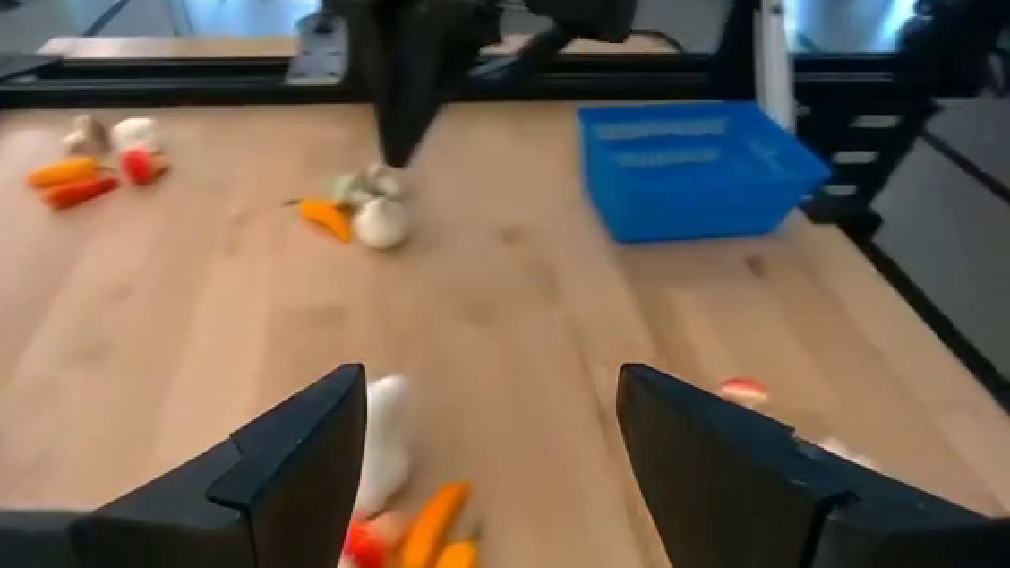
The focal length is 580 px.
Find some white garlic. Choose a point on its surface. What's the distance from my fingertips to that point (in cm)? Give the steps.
Where the fingertips would meet: pixel (495, 401), depth ≈ 11.0 cm
White garlic: pixel (384, 215), depth ≈ 40.6 cm
Ahead = object depth − fingertip depth = 40.6 − 11.0 = 29.6 cm
Right of the fingertips ≈ -5.0 cm
Down from the fingertips ≈ -7.8 cm
Total distance = √(ahead² + right² + down²) = √(29.6² + (-5.0)² + (-7.8)²) = 31.0 cm
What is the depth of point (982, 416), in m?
0.319
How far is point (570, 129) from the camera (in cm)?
54.2
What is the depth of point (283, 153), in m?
0.505
